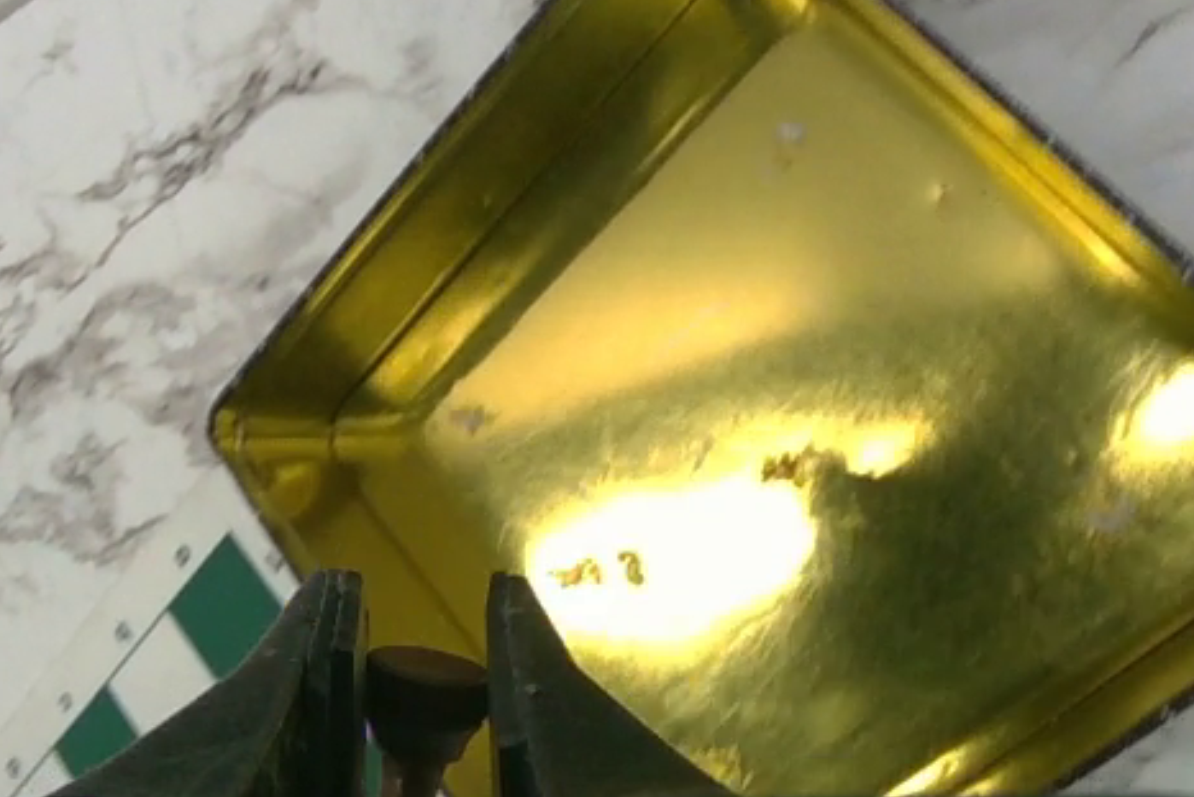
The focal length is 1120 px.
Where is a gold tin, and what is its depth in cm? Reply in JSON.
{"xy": [746, 354], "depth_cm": 25.5}
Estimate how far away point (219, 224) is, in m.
0.334
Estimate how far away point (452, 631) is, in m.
0.292
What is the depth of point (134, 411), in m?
0.353
